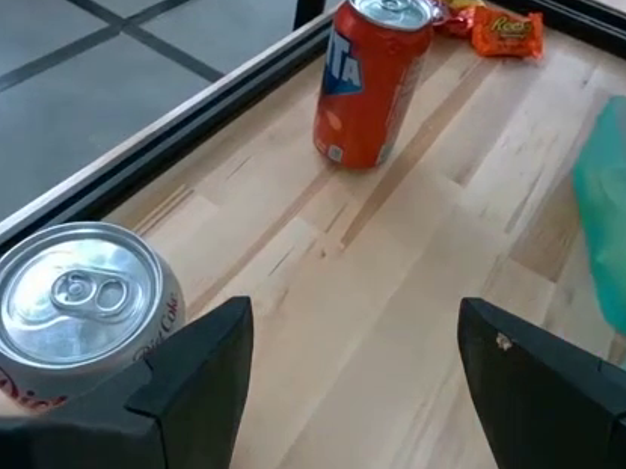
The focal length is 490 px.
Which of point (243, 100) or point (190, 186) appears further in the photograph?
point (243, 100)

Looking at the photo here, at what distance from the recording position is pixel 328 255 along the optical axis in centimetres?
33.0

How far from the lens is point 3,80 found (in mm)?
1693

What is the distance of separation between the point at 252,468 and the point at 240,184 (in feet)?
0.635

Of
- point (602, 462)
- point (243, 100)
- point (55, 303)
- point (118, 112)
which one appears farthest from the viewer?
point (118, 112)

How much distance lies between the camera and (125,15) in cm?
204.3

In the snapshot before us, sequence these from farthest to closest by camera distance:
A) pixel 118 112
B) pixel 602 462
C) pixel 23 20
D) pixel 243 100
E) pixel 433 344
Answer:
pixel 23 20 → pixel 118 112 → pixel 243 100 → pixel 433 344 → pixel 602 462

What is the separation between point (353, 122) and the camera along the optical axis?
34.1cm

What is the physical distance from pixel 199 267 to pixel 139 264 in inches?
5.68

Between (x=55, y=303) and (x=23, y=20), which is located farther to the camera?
(x=23, y=20)

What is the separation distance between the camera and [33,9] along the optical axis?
1.981 m

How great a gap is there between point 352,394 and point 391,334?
0.047 metres

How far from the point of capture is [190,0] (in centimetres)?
219.2

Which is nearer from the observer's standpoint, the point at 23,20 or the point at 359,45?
the point at 359,45

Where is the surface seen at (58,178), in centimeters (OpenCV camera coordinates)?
(-75.8, -16.5, 145.3)

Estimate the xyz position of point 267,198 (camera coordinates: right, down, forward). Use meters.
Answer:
(-0.033, -0.026, 0.354)

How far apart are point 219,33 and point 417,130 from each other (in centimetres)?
185.3

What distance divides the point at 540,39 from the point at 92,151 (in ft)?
4.538

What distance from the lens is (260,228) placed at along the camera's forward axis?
0.336 m

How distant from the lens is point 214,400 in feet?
0.253

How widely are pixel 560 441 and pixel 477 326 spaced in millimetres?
28

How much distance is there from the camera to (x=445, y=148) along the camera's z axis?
1.372ft

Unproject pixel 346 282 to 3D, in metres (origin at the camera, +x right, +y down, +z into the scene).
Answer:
(0.022, 0.032, 0.319)
